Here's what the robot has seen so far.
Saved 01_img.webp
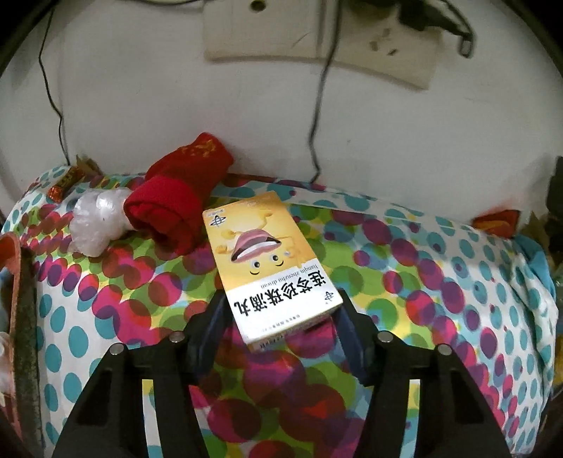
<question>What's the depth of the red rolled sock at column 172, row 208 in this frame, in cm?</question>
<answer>Close to 12.0 cm.</answer>
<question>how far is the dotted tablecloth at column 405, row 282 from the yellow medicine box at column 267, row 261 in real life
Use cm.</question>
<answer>It comes to 10.6 cm.</answer>
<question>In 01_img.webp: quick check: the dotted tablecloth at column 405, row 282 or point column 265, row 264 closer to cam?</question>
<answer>Going with point column 265, row 264.</answer>
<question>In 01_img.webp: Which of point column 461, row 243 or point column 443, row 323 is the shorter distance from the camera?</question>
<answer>Point column 443, row 323 is nearer the lens.</answer>
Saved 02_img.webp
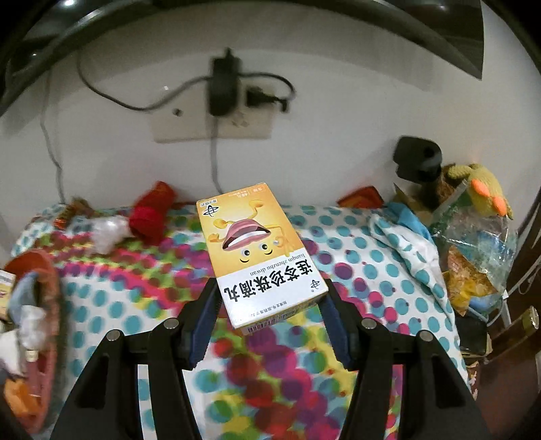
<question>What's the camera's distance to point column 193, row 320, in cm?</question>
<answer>Point column 193, row 320 sits about 7.5 cm away.</answer>
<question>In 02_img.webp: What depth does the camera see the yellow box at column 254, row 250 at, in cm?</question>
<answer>Looks like 10.7 cm.</answer>
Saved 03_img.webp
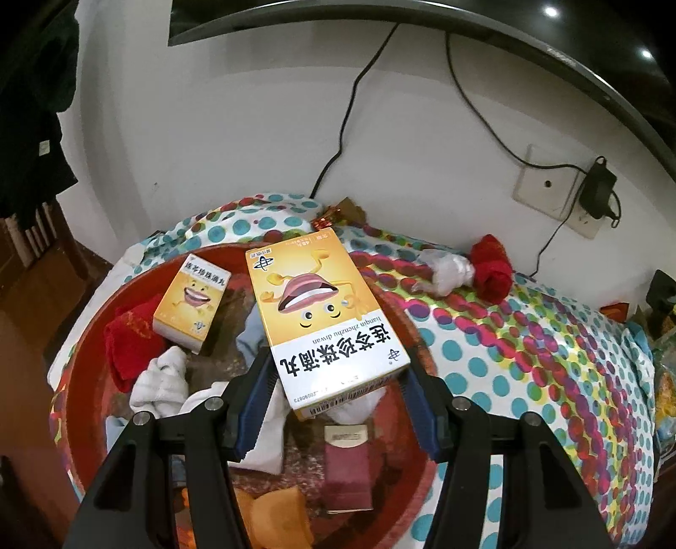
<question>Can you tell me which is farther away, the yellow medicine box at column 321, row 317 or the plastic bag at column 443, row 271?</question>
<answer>The plastic bag lies farther out.</answer>
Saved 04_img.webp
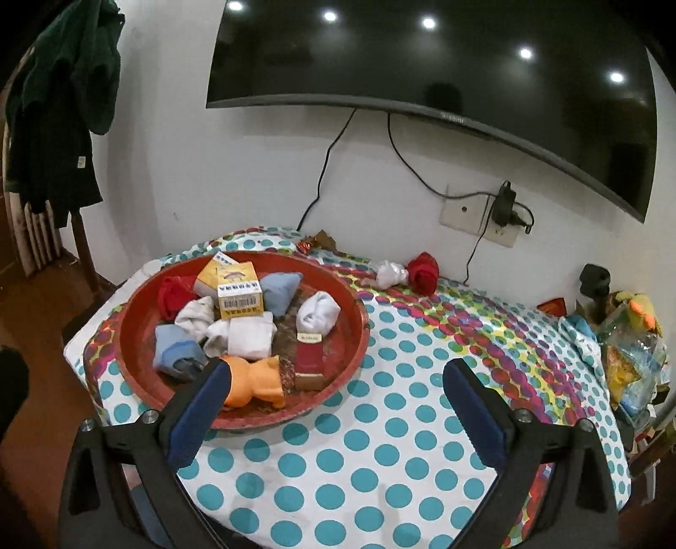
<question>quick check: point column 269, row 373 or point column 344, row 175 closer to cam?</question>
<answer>Looks like point column 269, row 373.</answer>
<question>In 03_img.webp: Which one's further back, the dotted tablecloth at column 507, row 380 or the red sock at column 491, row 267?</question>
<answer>That's the red sock.</answer>
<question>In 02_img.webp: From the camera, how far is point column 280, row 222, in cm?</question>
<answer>12.0 cm.</answer>
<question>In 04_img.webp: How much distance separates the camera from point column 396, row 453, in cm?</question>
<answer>About 20.8 cm from the camera.</answer>
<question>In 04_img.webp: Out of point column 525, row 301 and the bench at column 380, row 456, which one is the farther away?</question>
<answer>That would be point column 525, row 301.</answer>
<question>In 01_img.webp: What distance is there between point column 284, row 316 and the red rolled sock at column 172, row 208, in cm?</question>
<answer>Close to 9.0 cm.</answer>
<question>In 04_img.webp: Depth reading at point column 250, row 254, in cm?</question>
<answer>Close to 43.6 cm.</answer>
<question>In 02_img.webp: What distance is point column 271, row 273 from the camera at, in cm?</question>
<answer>The depth is 10.0 cm.</answer>
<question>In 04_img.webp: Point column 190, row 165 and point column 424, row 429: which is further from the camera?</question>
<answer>I think point column 190, row 165.</answer>
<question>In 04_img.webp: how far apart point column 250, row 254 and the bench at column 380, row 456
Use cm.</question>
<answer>Estimated: 37.0 cm.</answer>
